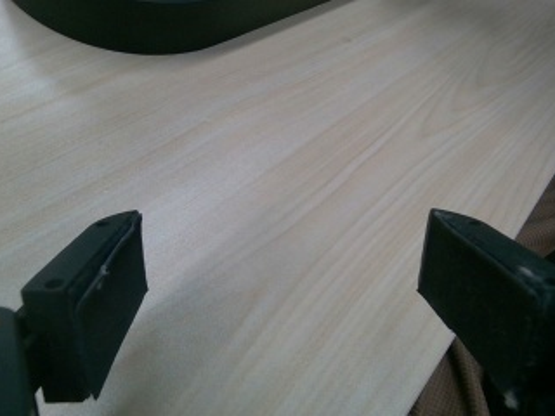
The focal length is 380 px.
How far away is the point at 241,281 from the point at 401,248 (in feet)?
0.26

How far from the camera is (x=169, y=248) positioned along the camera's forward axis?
0.467 feet

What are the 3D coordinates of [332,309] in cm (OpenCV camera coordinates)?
(2.1, 4.0, 15.2)

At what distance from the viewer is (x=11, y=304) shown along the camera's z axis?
115mm

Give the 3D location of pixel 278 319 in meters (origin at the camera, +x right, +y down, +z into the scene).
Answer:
(0.000, 0.042, 0.143)

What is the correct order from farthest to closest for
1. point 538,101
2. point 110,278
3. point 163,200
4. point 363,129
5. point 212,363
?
point 538,101 → point 363,129 → point 163,200 → point 212,363 → point 110,278

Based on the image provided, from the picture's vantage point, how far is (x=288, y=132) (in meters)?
0.19

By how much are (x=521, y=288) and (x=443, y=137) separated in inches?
7.01

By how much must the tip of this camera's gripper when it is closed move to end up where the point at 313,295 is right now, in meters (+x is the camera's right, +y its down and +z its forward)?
(0.013, 0.029, 0.040)

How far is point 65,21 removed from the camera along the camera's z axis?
0.17m

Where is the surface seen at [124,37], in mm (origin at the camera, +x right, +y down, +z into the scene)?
(-74, -83, 175)

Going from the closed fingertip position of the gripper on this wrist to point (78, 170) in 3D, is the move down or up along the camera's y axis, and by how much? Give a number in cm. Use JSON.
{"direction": "up", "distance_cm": 2.2}

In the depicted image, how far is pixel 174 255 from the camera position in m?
0.14

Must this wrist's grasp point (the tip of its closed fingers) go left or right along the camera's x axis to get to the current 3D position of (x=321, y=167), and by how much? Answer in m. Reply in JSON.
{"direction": "right", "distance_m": 0.021}

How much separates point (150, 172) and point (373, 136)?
12.2 cm

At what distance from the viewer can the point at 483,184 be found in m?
0.22

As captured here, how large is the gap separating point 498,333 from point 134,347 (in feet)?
0.34

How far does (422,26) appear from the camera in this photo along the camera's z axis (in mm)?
288

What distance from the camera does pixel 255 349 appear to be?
5.31 inches

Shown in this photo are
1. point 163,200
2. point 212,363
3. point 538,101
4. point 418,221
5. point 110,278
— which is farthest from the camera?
point 538,101

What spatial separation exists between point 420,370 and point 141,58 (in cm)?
19.1

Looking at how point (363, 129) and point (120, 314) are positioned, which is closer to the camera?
point (120, 314)

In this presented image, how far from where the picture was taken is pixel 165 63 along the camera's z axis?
18.9cm

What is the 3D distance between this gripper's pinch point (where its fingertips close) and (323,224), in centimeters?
6.1

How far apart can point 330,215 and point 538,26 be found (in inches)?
12.51

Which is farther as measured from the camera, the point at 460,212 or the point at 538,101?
the point at 538,101
